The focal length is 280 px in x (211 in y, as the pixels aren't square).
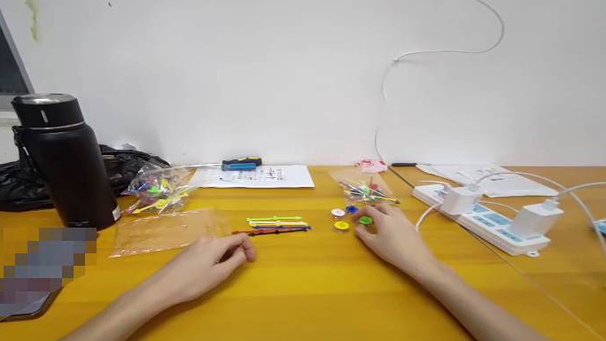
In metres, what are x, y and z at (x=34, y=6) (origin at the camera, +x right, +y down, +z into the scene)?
(-0.493, -0.402, 0.433)

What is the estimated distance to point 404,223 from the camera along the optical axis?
0.426 m

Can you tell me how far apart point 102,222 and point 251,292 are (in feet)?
0.940

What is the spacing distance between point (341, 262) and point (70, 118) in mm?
457

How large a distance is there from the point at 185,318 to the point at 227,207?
25.8cm

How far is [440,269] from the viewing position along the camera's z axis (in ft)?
1.200

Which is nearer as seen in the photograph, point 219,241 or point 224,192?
point 219,241

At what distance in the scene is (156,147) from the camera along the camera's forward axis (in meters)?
0.660

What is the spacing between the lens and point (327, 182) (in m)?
0.659

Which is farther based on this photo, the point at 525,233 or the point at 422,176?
the point at 422,176

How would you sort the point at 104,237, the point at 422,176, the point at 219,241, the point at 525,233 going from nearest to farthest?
the point at 219,241, the point at 104,237, the point at 525,233, the point at 422,176

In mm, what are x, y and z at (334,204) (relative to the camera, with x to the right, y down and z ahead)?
(58, 89, 576)

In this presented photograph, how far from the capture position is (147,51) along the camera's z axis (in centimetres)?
53.9

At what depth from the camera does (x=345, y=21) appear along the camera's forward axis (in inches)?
22.18

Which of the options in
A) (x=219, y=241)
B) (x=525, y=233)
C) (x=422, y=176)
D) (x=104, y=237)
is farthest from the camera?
(x=422, y=176)

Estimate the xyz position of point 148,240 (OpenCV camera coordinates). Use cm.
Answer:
(-23.5, 14.1, 40.6)

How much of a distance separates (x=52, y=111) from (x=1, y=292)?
396 millimetres

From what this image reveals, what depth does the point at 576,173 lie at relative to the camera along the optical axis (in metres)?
0.935

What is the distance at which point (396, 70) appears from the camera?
645 mm

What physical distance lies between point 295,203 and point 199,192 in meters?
0.200

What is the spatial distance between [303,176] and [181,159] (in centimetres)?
31.6

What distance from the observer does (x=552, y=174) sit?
0.927 m
